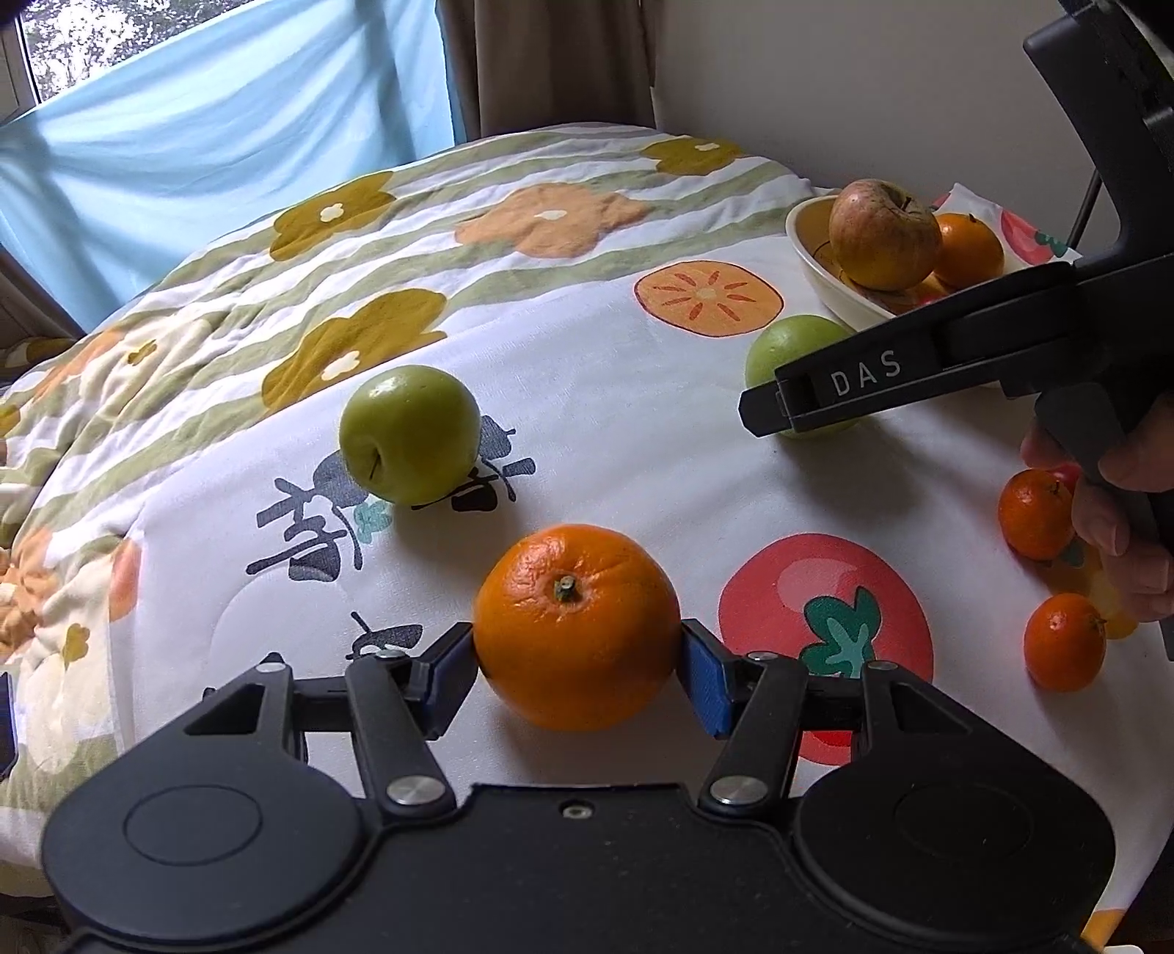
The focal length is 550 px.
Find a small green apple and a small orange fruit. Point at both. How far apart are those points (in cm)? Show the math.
Small green apple: pixel (409, 428), depth ≈ 18.8 cm
Small orange fruit: pixel (577, 617), depth ≈ 12.5 cm
Difference in the image plane ≈ 8.0 cm
Depth difference = 18.8 - 12.5 = 6.3 cm
Total distance = √(difference in the image plane² + depth difference²) = √(8.0² + 6.3²) = 10.2 cm
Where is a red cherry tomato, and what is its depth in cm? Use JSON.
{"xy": [821, 601], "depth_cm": 17.7}
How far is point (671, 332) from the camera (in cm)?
27.2
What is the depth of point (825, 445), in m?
0.218
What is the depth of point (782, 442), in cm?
22.1
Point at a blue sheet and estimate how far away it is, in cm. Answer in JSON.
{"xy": [271, 104], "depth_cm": 91.9}
